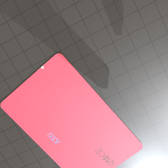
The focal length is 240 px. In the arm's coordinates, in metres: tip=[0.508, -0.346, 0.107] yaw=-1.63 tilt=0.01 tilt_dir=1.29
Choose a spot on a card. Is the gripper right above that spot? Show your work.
Card: at (71, 122)
Where the gripper would land: (72, 116)
Gap right in the picture: about -0.001 m
Gap up in the picture: about -0.004 m
Picture right, in the arm's axes = (cos(yaw), sin(yaw)) = (cos(-1.63), sin(-1.63)) = (-0.059, -0.998)
Picture up, in the arm's axes = (-sin(yaw), cos(yaw)) = (0.998, -0.059)
Move = gap right * picture right + gap up * picture up = -0.001 * (-0.059, -0.998) + (-0.004) * (0.998, -0.059) = (-0.004, 0.001) m
Target = tip + move = (0.508, -0.346) + (-0.004, 0.001) = (0.504, -0.345) m
Distance to move = sqrt((-0.004)^2 + 0.001^2) = 0.004 m
Lined up (within 0.02 m)? 0.004 < 0.02, so yes
